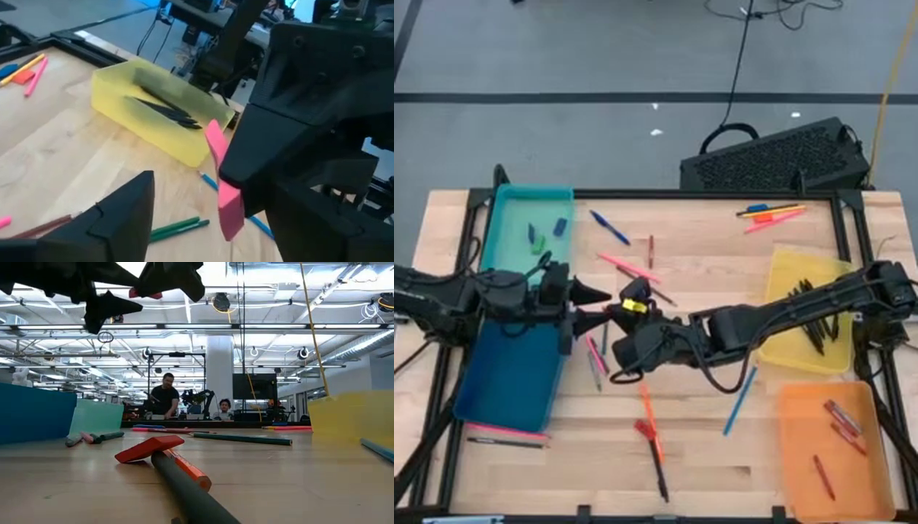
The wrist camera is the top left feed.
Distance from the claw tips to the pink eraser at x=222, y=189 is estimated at 10 millimeters.
